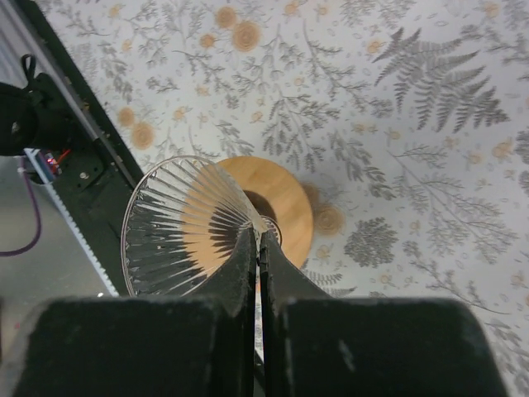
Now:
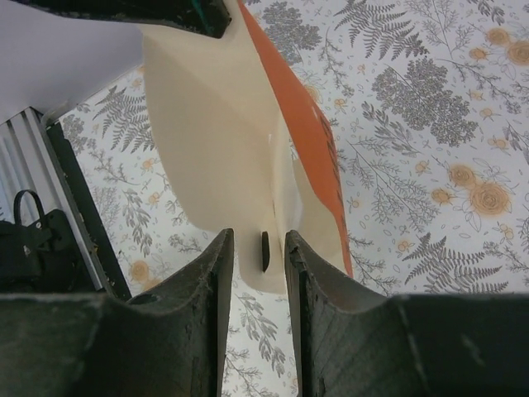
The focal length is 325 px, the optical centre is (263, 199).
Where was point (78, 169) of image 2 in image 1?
[51, 30]
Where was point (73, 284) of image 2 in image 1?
[72, 137]
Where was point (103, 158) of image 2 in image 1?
[72, 14]
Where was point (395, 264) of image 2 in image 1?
[365, 67]
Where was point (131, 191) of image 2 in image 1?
[104, 43]
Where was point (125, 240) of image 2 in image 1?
[108, 91]
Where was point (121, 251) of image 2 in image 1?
[106, 103]
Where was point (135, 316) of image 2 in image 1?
on the gripper
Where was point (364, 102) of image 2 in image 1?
out of view
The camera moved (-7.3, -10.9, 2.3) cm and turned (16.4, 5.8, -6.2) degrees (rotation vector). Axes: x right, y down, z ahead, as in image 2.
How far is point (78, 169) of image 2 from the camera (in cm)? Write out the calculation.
Match in image 1: (51, 30)
Lens distortion: small
Corrected for the turn = (51, 30) rotated by (-16.4, -5.8, 6.2) degrees = (42, 106)
Shift in y = 106 − 169 = -63 px
Pixels from centre = 106 − 199 = -93 px
Depth = (focal length × move down − pixels from centre × move ahead) / shift = (325 × (-10.9) − (-93) × 2.3) / (-63) = (-3542.5 − (-213.9)) / (-63) = -3328.6 / (-63) = 52.8 cm
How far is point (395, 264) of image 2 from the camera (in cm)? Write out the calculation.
Match in image 1: (365, 67)
Lens distortion: small
Corrected for the turn = (365, 67) rotated by (-16.4, -5.8, 6.2) degrees = (332, 177)
Shift in y = 177 − 264 = -87 px
Pixels from centre = 177 − 199 = -22 px
Depth = (focal length × move down − pixels from centre × move ahead) / shift = (325 × (-10.9) − (-22) × 2.3) / (-87) = (-3542.5 − (-50.6)) / (-87) = -3491.9 / (-87) = 40.1 cm
